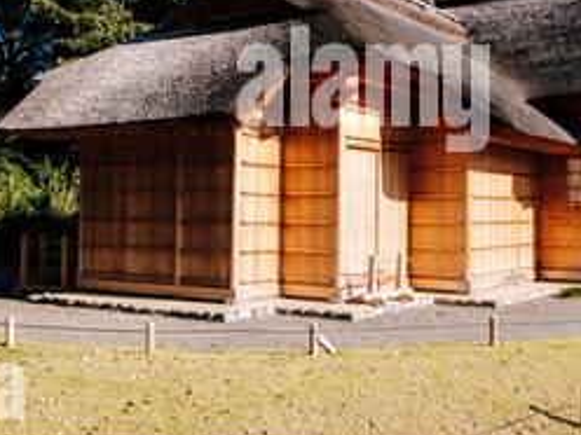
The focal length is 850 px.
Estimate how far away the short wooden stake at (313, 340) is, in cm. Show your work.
Endpoints: (312, 322), (313, 355)
True size ≈ 38.4 cm
Size in pixels = √((313 - 312)² + (355 - 322)²) = 33 px
Distance from the camera = focal length · true size / size in pixels = 850 · 38.4 / 33 = 989.1 cm
